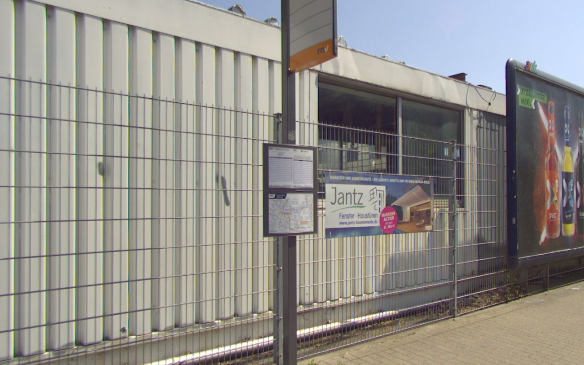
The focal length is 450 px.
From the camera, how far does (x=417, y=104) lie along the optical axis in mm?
6006

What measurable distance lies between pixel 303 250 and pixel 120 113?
2064 mm

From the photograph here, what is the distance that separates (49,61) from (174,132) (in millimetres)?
958

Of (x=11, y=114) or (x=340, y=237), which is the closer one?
(x=11, y=114)

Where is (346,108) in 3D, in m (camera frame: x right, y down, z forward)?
(0.83, -1.06, 6.63)

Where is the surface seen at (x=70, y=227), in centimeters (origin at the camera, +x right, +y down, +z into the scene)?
(-155, 31, 327)

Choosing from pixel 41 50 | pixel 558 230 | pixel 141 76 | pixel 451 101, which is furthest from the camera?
pixel 558 230

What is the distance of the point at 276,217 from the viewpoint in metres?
3.35

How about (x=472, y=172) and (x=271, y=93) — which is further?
(x=472, y=172)

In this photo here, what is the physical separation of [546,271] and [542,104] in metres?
2.47

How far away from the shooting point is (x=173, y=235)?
3816mm

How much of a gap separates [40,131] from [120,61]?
0.81 m

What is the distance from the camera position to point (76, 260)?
330cm

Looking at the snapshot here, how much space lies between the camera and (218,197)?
13.0 feet

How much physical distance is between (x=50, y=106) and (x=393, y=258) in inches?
150

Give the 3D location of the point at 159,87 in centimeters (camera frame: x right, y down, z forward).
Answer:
(-109, -76, 382)

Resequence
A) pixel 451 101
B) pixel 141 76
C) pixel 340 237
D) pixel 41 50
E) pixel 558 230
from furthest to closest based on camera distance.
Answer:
1. pixel 558 230
2. pixel 451 101
3. pixel 340 237
4. pixel 141 76
5. pixel 41 50

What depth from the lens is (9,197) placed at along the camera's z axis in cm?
316

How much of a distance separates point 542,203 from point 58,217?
622 centimetres

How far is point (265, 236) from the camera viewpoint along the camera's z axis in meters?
3.41

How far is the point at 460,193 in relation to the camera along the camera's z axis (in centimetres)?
529

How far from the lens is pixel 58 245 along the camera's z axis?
3308 millimetres
